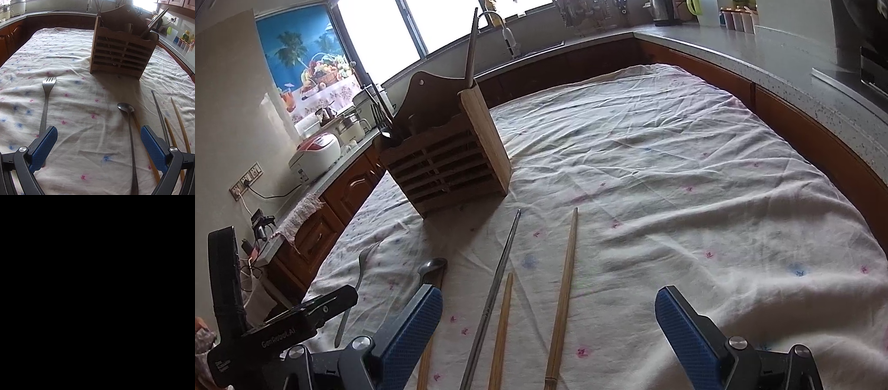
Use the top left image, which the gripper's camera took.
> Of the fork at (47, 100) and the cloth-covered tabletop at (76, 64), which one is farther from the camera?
The cloth-covered tabletop
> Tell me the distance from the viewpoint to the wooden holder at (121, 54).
23.6 cm
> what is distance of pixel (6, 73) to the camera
21.5 cm
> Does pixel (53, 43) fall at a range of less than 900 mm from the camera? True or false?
True
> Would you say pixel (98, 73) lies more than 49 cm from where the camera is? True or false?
False
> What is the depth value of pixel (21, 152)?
6.2 cm
